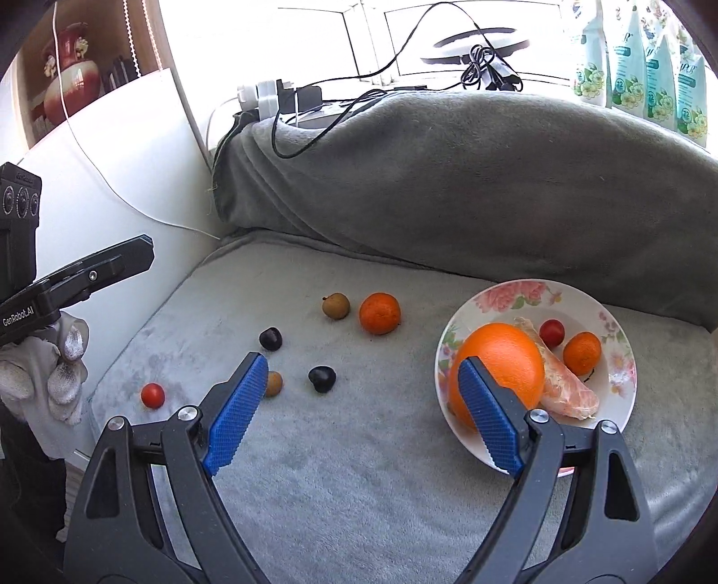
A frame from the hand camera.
- For the small orange mandarin, is its width over 20 mm?
- Yes
- Which one is more distant from the lens: the grey plush blanket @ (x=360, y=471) or the small orange mandarin?
- The small orange mandarin
- How far away does the red cherry tomato sit from the point where this was shot? Give it in mm. A rough figure will do.
- 237 mm
